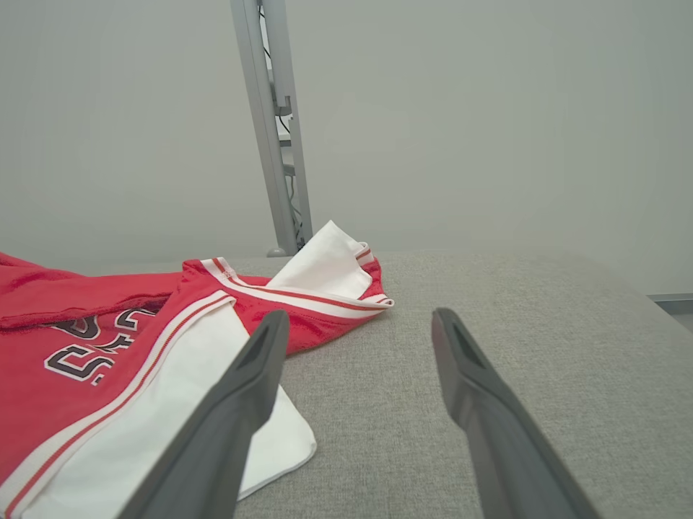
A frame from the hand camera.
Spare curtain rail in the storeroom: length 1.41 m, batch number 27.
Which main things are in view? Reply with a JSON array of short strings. ["red and white garment", "grey fabric-like surface", "grey post", "pale wall", "two dark gripper fingers"]
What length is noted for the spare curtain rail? 1.41 m
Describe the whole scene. A red and white garment with dark, white-outlined lettering lies crumpled on the left of a grey, fabric-like surface. Two dark gripper fingers reach in from the bottom of the view. Behind the surface, a grey post stands in front of a plain pale wall.
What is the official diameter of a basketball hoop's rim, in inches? 18 inches
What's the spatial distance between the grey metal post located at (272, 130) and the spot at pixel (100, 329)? 436mm
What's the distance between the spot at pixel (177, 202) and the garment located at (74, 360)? 472mm
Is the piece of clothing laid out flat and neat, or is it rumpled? It is rumpled, with parts of it folded over.
